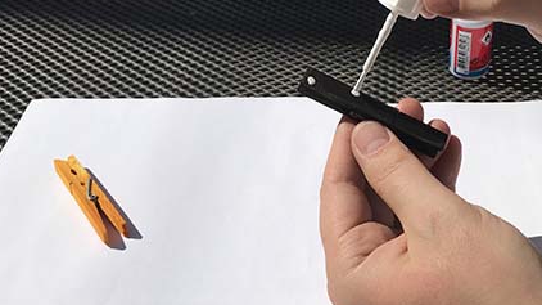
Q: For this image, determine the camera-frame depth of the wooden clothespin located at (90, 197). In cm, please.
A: That's 54.6 cm.
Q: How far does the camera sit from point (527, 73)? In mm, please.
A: Point (527, 73) sits about 642 mm away.
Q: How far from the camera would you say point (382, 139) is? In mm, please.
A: 497 mm from the camera.
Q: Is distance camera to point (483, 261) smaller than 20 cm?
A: no
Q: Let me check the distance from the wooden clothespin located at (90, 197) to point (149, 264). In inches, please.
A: approx 2.3 in
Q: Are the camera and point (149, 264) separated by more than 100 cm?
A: no
